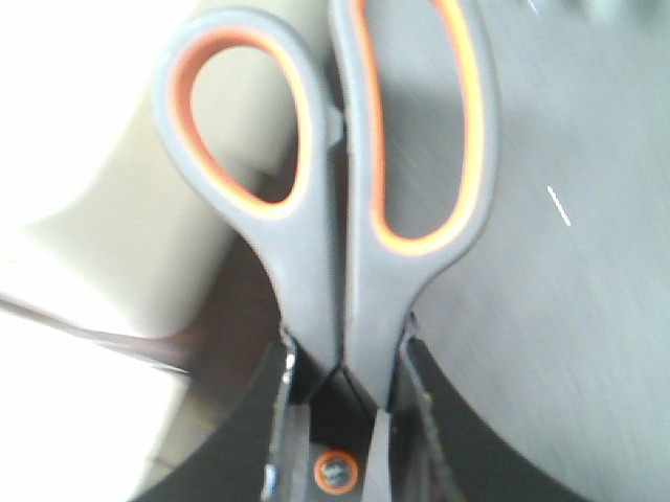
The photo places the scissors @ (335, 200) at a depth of 11.2 cm.
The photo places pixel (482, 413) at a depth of 34.5 cm.
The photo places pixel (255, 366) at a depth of 21.3 cm.
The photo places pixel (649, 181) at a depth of 44.5 cm.
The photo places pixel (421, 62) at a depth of 52.7 cm.
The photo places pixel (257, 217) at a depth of 10.7 cm.
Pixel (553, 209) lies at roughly 43.4 cm from the camera.
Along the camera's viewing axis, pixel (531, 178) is 45.1 cm out.
